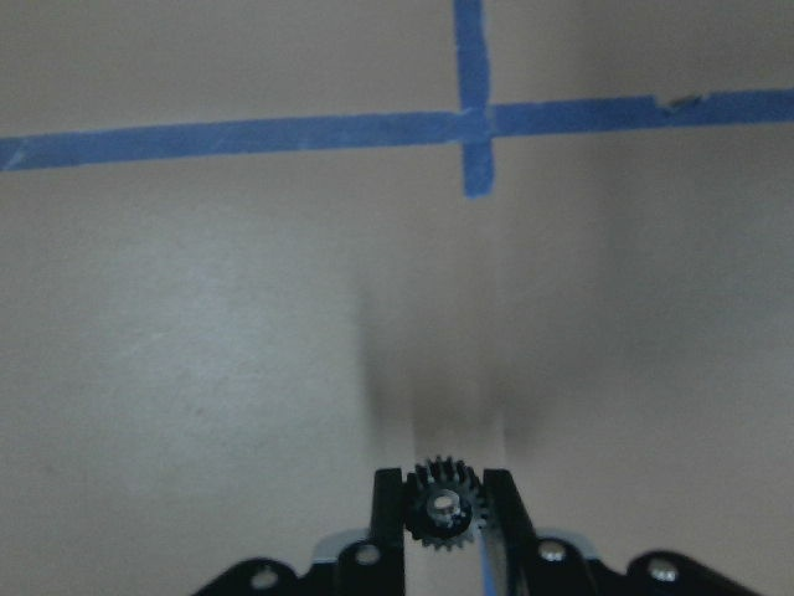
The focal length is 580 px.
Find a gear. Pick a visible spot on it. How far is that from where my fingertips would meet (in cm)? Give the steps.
Where the fingertips would meet: pixel (442, 507), depth ≈ 16.0 cm
Gear: pixel (444, 505), depth ≈ 14.6 cm
Forward = object depth - fingertip depth = 14.6 - 16.0 = -1.4 cm
Right of the fingertips ≈ -0.1 cm
Down from the fingertips ≈ -0.6 cm
Distance = √(forward² + right² + down²) = √((-1.4)² + (-0.1)² + (-0.6)²) = 1.5 cm
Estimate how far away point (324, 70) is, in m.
0.174
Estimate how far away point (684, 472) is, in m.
0.188
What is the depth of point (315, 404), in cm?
18.5
